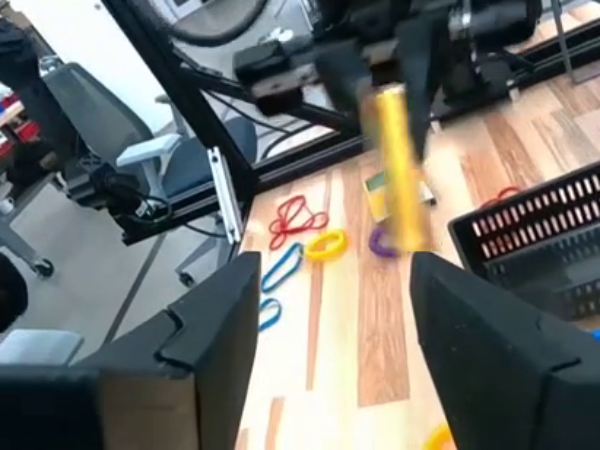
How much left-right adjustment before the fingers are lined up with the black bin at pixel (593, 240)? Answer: 24.4 cm to the right, approximately.
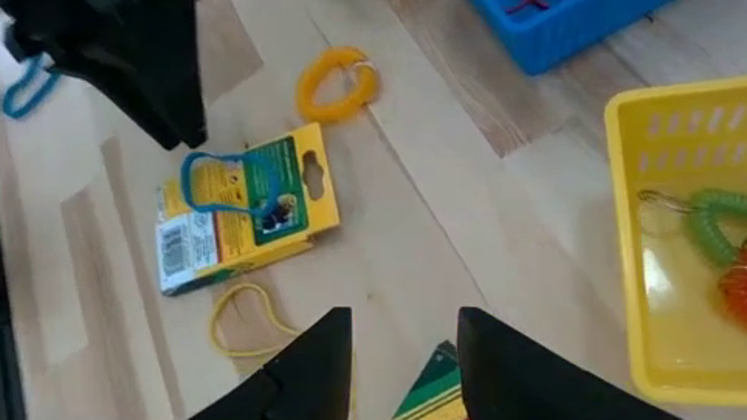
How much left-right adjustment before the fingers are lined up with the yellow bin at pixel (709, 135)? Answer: 13.0 cm to the right, approximately.
